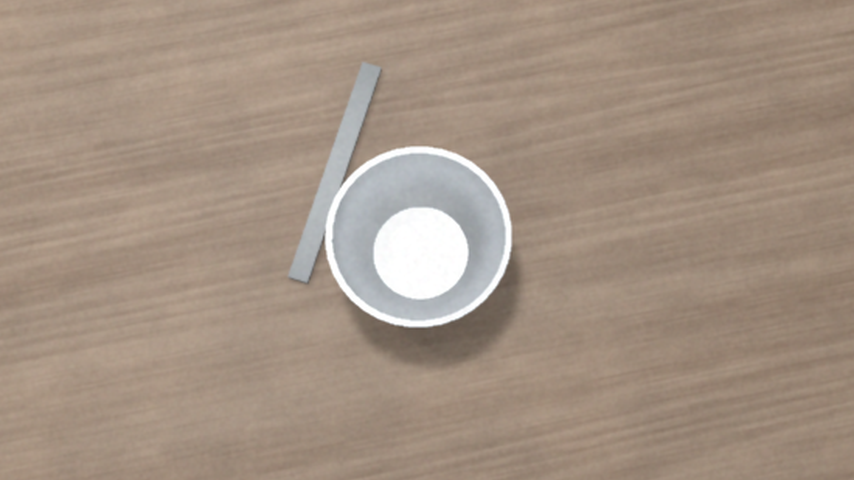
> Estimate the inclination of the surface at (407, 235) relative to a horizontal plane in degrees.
0°
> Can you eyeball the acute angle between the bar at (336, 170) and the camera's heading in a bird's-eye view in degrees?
22°
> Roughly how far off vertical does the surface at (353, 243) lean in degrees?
36°
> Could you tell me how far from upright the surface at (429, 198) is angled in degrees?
48°
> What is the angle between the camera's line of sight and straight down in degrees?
16°
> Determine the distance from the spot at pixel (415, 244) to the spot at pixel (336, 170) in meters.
0.08 m
